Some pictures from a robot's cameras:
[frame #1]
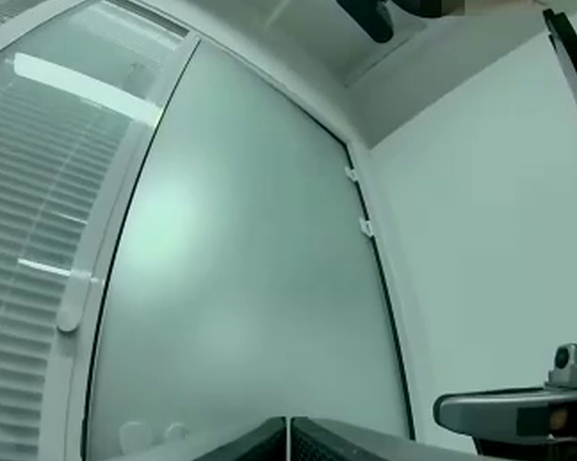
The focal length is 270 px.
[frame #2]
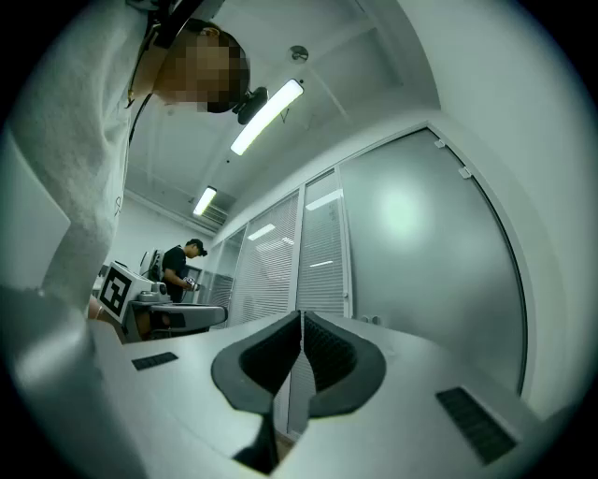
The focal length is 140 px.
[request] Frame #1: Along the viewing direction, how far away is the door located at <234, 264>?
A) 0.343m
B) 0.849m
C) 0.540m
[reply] C
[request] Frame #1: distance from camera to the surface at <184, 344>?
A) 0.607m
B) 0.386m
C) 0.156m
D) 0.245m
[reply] B
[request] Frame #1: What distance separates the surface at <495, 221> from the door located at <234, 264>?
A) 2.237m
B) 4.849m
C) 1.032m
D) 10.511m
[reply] C
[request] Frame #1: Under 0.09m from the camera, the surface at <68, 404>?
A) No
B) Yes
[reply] A
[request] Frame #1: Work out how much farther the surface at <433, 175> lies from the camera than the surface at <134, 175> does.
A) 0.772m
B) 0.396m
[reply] A
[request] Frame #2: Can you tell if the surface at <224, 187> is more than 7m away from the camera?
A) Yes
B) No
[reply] B
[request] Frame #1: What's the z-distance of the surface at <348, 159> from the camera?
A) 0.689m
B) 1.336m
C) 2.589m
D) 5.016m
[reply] B
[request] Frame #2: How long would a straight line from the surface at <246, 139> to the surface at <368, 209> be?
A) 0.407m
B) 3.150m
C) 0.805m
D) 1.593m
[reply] D
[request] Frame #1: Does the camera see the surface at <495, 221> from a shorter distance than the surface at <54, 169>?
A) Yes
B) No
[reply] B
